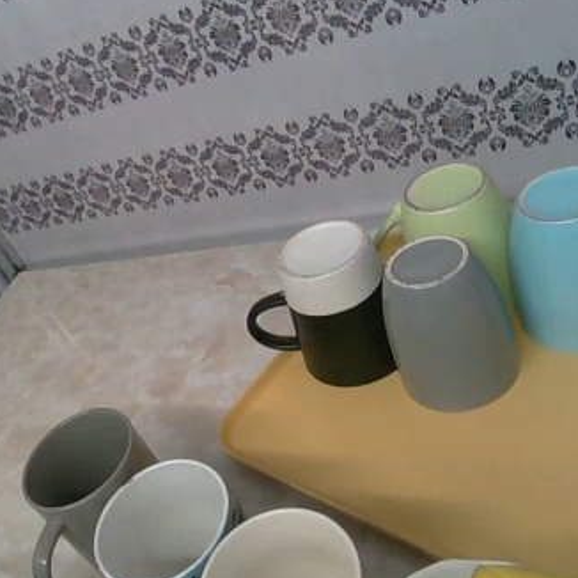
Prompt: Which side of the image has the grey mug at (449, 328) in it, right or left?
Response: right

Prompt: After a quarter turn to the right, which edge would the grey mug at (449, 328) be closer to, the top or bottom?
Response: bottom

Prompt: Wedging a spacer between the black mug at (332, 268) and the green mug at (454, 201), should it be placed just left or right of the green mug at (454, 201) in the image?
Response: left

Prompt: From the camera's view, to catch the green mug at (454, 201) before it topples sideways into the black mug at (332, 268), put the support on its left or right side?
Response: left

